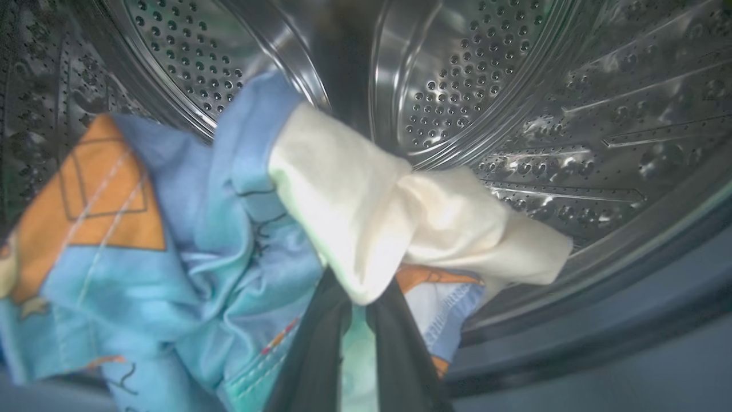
[INFO] camera-to-pixel (392, 38) distance: 256 mm
[INFO] camera-to-pixel (418, 58) distance: 266 mm
[INFO] pixel (327, 15) depth from viewpoint: 249 mm
[INFO] d(pixel (418, 58), pixel (392, 38)): 30 mm
